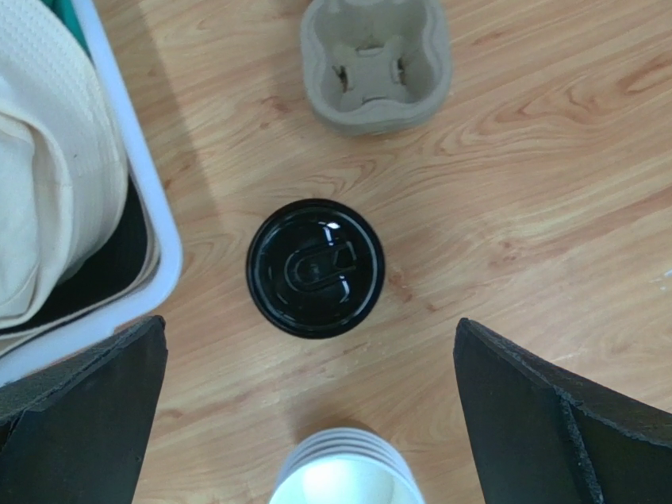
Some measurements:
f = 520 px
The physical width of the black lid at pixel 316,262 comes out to 8.9cm.
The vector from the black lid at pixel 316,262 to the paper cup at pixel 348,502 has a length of 16.5cm.
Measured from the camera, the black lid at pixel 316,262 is 34.0cm away.
